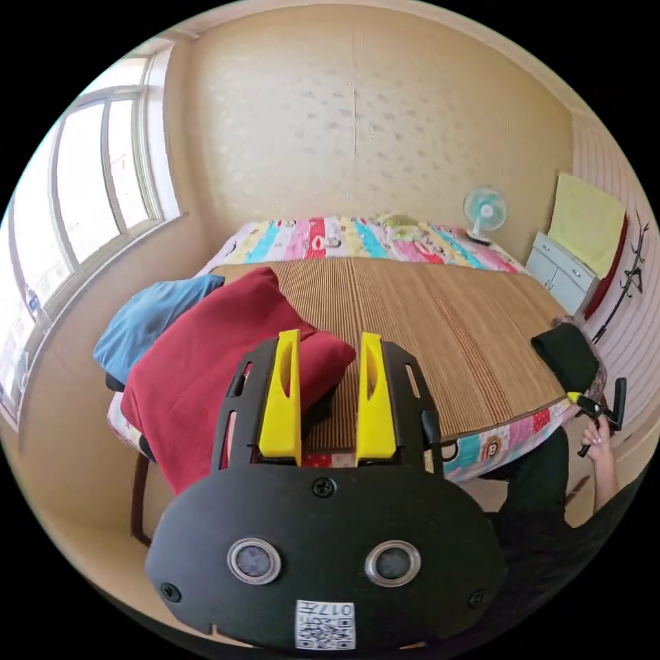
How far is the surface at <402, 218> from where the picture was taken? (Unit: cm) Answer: ~139.9 cm
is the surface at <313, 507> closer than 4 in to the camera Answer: yes
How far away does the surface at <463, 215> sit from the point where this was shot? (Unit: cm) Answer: ~140.5 cm
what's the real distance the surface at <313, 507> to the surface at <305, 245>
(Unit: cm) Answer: ~126.5 cm
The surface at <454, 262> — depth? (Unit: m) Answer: ~1.037 m
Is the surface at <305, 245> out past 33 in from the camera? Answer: yes
